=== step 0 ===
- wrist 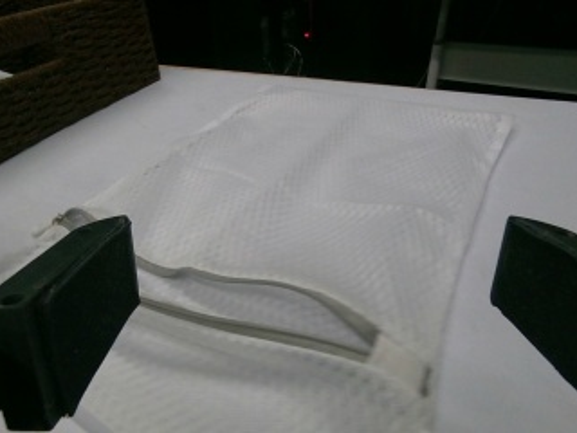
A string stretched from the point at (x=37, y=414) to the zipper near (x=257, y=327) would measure 14.3 centimeters.
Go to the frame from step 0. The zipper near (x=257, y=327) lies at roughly 19.9 centimeters from the camera.
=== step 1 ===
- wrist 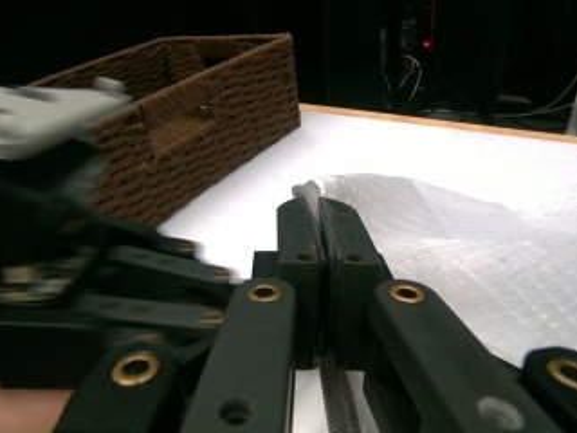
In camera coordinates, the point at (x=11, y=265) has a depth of 12.3 centimeters.
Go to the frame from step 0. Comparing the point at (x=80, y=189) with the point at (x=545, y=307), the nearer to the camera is the point at (x=545, y=307).
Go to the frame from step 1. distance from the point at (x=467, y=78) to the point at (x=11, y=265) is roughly 182.3 centimeters
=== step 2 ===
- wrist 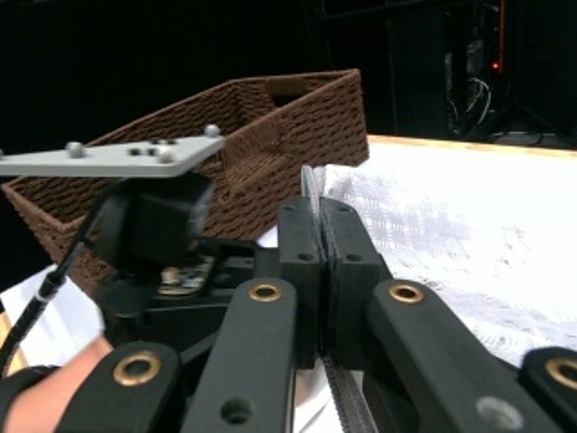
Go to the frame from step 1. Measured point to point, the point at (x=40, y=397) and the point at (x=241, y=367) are 9.3 centimeters apart.
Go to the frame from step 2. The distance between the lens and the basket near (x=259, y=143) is 39.9 centimeters.
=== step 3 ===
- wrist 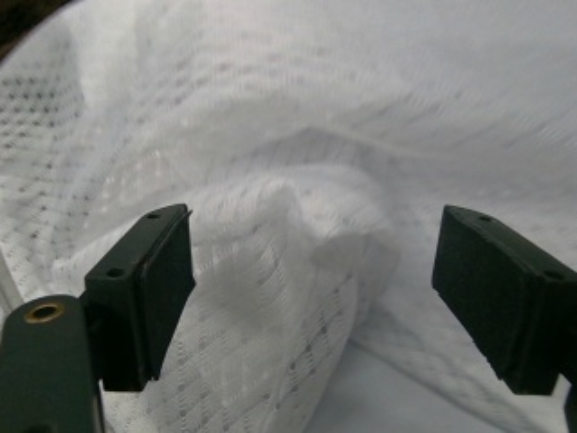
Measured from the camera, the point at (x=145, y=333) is 7.3 centimeters away.
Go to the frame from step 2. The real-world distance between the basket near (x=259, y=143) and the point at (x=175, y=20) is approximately 94.8 centimeters.
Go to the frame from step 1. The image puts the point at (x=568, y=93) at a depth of 151.1 centimeters.
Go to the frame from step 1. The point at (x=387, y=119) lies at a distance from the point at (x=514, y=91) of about 148.9 centimeters.
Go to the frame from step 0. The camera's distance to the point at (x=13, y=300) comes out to 6.0 centimeters.
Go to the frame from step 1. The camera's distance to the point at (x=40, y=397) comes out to 11.1 centimeters.
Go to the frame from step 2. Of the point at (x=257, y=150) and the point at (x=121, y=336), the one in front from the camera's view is the point at (x=121, y=336).
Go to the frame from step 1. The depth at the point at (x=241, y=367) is 5.3 centimeters.
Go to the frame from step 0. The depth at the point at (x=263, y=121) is 40.6 centimeters.
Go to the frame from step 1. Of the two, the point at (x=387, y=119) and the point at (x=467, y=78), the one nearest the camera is the point at (x=387, y=119).
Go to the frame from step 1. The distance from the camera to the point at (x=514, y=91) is 167.5 centimeters.
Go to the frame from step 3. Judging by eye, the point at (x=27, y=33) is 34.8 centimeters from the camera.
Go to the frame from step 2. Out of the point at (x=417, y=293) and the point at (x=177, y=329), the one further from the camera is the point at (x=177, y=329).
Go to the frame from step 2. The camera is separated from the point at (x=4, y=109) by 92.8 centimeters.
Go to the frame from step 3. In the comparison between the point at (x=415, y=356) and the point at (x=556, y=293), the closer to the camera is the point at (x=556, y=293).
